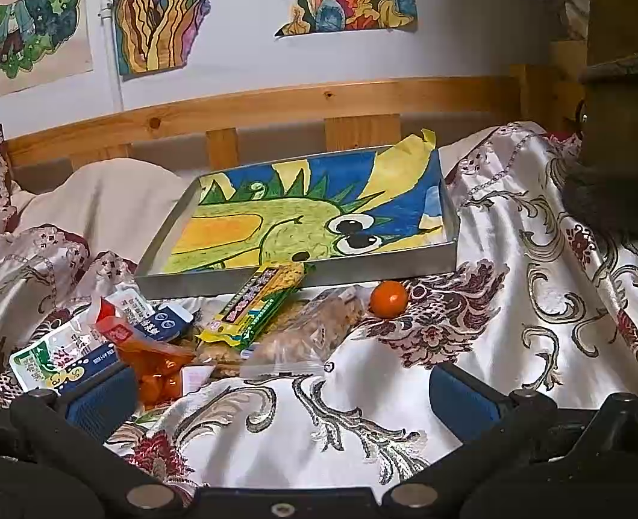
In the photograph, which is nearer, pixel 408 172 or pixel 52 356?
pixel 52 356

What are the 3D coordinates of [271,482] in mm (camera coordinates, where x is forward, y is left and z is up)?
(238, 26, -129)

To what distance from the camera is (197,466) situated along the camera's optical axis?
252mm

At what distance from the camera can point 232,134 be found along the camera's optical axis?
690mm

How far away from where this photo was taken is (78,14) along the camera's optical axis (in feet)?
2.15

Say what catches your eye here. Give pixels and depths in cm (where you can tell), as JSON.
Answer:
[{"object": "tray", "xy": [314, 277]}, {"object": "orange packet", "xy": [155, 373], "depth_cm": 32.1}]

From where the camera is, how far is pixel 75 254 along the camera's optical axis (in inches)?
20.53

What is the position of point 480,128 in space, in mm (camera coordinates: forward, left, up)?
(682, -266, 212)

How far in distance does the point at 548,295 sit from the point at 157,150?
0.62 metres

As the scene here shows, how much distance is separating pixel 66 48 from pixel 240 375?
2.411 feet

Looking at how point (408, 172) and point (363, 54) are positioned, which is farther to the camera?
point (363, 54)

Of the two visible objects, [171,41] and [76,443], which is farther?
[171,41]

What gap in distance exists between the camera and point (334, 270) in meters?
0.44

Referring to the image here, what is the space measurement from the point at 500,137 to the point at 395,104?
8.14 inches

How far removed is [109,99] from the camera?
72.6cm

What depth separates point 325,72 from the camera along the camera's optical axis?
712 mm

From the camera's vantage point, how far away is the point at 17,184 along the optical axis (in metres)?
0.72

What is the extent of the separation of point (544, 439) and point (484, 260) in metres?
0.37
